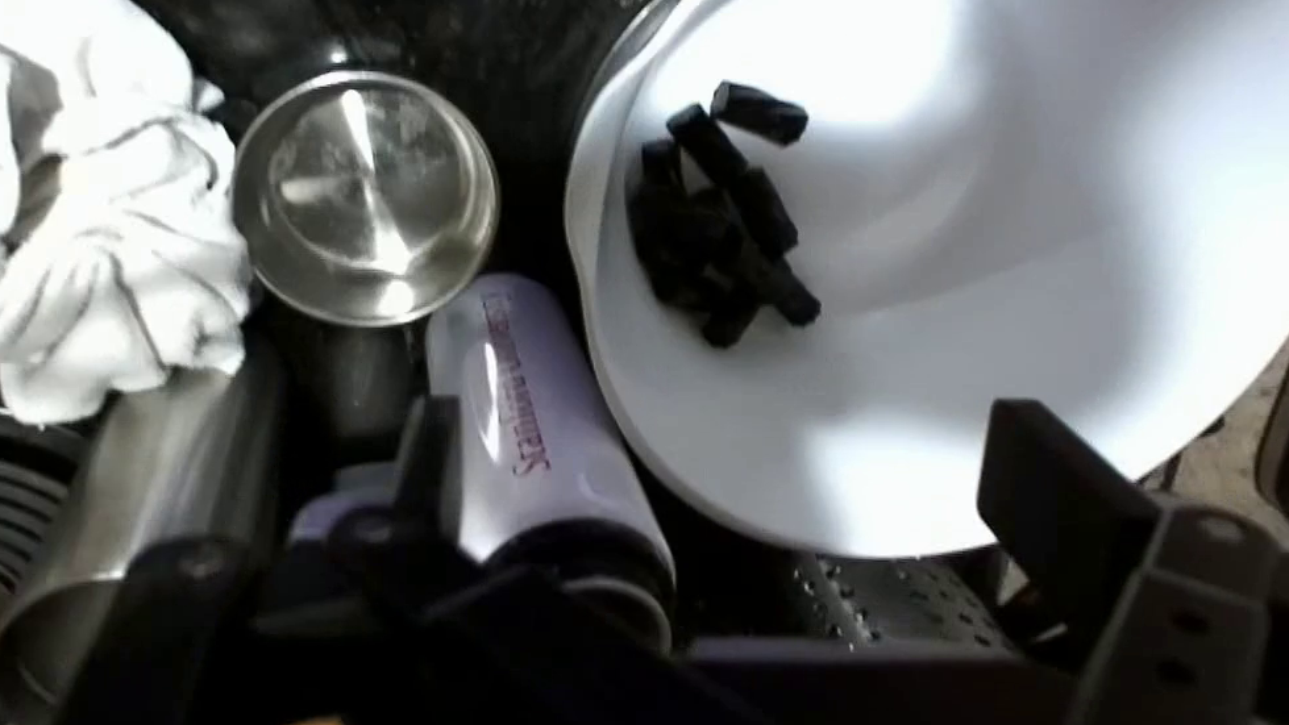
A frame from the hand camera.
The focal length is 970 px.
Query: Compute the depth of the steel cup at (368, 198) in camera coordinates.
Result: 42.4 cm
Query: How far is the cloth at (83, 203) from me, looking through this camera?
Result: 34.2 cm
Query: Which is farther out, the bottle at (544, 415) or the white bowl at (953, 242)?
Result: the white bowl
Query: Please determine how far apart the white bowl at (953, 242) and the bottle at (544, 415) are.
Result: 23.8 cm
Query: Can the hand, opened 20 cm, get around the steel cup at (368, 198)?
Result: yes
